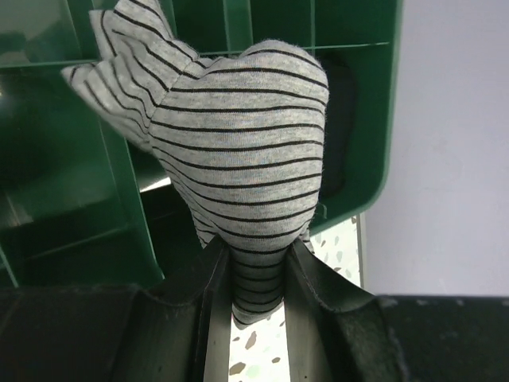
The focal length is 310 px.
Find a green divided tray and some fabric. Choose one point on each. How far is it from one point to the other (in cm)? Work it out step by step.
Green divided tray: at (80, 224), depth ≈ 20.5 cm
Fabric: at (232, 127), depth ≈ 9.5 cm
Gap across the image ≈ 11.7 cm
Depth gap = 20.5 - 9.5 = 11.0 cm
Straight-line distance = √(gap across the image² + depth gap²) = √(11.7² + 11.0²) = 16.1 cm
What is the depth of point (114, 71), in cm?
10.7
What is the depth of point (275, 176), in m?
0.099
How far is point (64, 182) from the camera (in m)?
0.192
